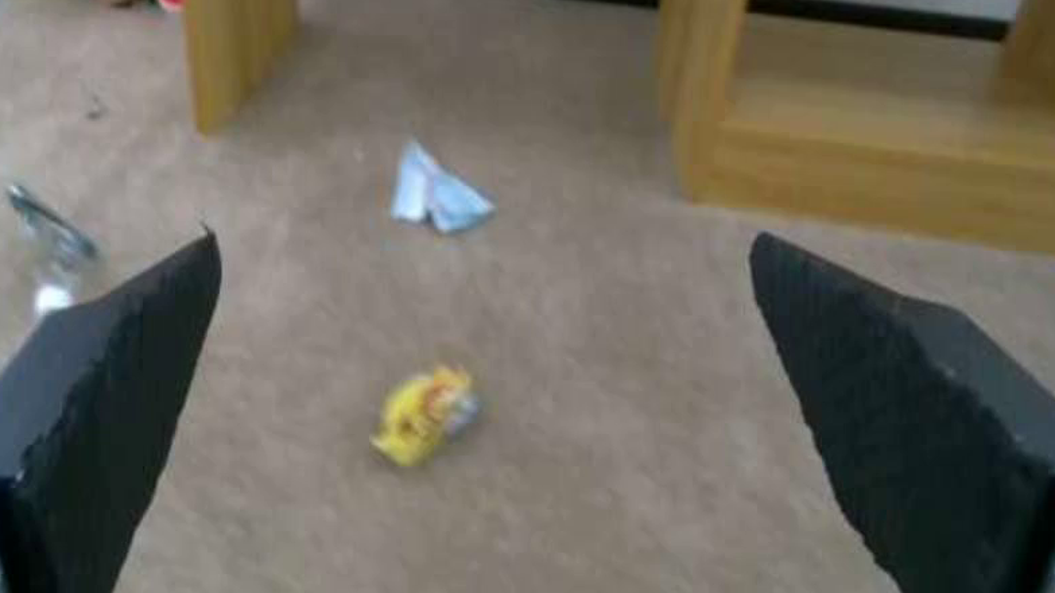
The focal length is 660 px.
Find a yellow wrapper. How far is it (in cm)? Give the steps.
Location: (426, 415)
Edge pixels: (381, 454), (464, 371)
Size in the image = sqrt((464 - 381)**2 + (454 - 371)**2) = 117 px
Physical size ~ 10.6 cm
Depth = focal length * physical size / size in the image = 660 * 10.6 / 117 = 59.8 cm
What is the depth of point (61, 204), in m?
0.799
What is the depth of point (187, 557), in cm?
49.4
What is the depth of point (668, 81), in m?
1.009
